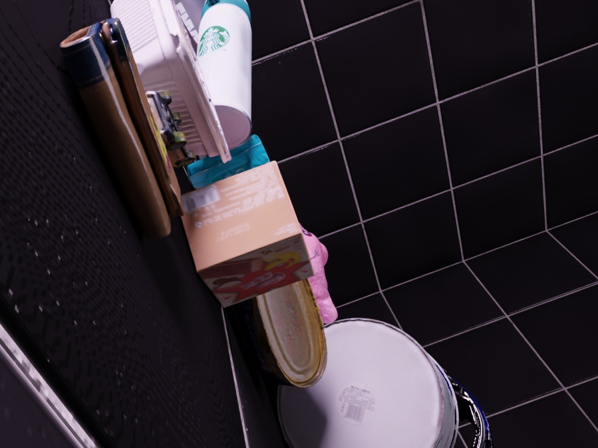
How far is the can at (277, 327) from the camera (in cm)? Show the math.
Endpoints: (268, 291), (304, 388)
True size ≈ 10.6 cm
Apparent size = sqrt((304 - 268)^2 + (388 - 291)^2) = 103 px
Focal length ≈ 610 px
Distance = focal length * true size / apparent size = 610 * 10.6 / 103 = 62.8 cm
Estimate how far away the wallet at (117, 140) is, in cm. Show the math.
Endpoints: (77, 30), (171, 233)
True size ≈ 13.0 cm
Apparent size = sqrt((171 - 77)^2 + (233 - 30)^2) = 224 px
Distance = focal length * true size / apparent size = 610 * 13.0 / 224 = 35.4 cm
